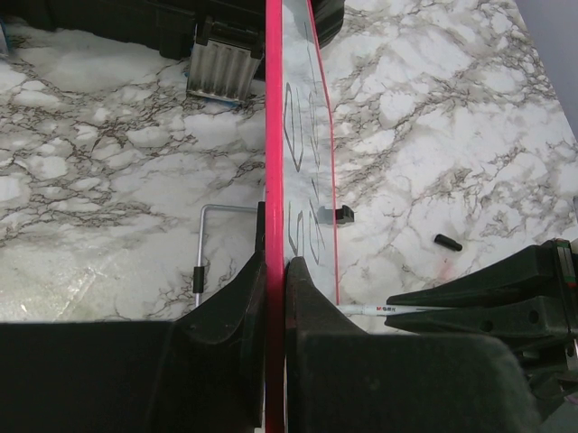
est. distance the small black pen cap @ (448,242) to the metal stand rod @ (200,258) ... 32.8 cm
Euclidean distance point (73,30) to point (545,254) ... 45.3 cm
the small black pen cap @ (448,242) distance to camera ... 47.6 cm
camera depth of the metal stand rod @ (200,258) ... 35.5 cm
